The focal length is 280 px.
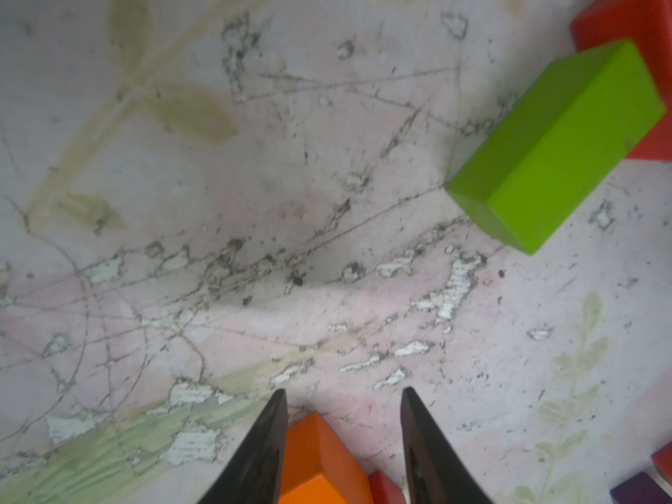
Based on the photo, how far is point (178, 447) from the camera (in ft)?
0.467

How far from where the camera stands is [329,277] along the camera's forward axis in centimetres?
12.4

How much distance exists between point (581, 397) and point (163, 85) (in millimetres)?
260

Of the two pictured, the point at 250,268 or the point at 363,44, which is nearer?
the point at 363,44

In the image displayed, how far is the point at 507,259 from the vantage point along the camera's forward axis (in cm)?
13.2

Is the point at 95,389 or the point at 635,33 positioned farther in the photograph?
the point at 95,389

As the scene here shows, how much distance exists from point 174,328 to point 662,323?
26.3cm

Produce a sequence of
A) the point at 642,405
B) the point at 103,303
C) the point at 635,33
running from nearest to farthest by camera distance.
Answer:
the point at 635,33, the point at 103,303, the point at 642,405

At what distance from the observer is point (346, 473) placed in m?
0.142

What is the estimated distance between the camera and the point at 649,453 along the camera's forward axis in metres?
0.200

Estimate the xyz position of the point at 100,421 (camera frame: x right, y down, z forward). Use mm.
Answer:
(-106, 71, 132)

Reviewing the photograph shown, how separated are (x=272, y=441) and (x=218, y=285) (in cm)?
6.2

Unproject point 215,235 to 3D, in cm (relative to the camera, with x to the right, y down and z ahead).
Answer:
(-4.7, -0.6, 11.2)

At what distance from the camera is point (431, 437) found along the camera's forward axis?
0.072m

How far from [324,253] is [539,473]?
21.1 centimetres

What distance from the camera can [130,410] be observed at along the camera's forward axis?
132 mm

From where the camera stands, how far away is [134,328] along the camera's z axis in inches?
4.72
